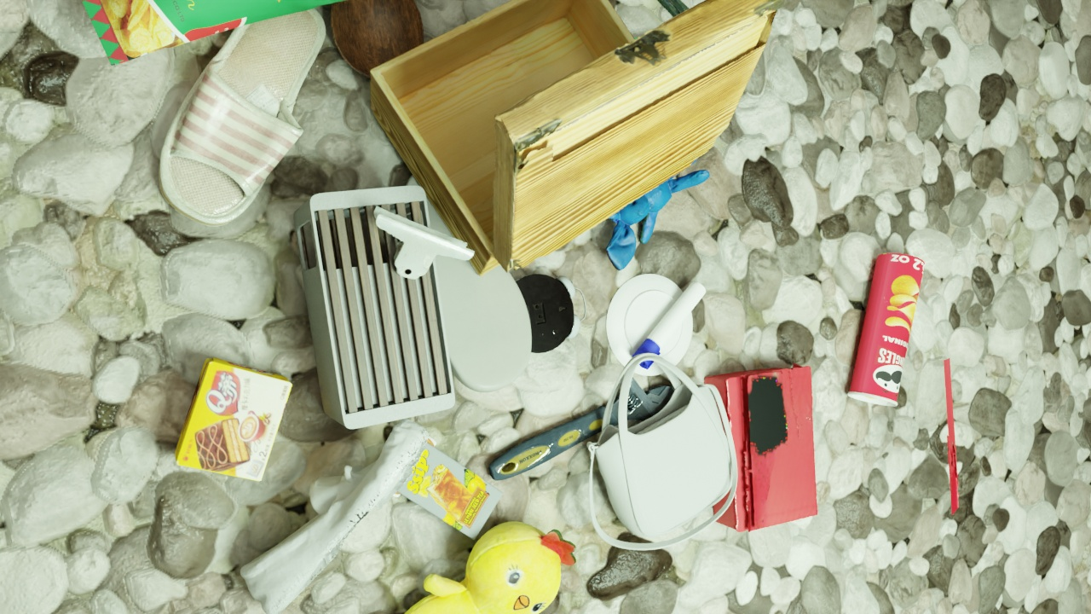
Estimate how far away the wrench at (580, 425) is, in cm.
98.1
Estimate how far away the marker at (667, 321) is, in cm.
102.0
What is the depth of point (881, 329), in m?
1.137
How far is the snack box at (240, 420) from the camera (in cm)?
78.9
